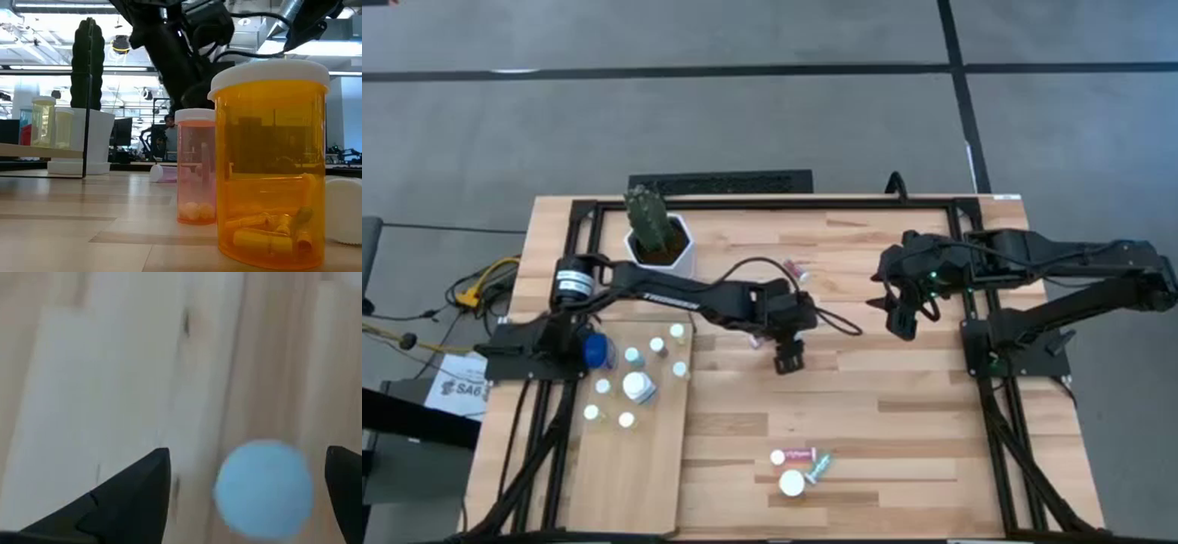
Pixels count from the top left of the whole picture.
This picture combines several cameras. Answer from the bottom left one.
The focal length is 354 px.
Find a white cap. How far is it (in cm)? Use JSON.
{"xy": [261, 489], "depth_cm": 9.4}
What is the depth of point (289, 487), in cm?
9.4
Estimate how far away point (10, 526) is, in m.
0.159
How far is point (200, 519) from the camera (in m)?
0.153
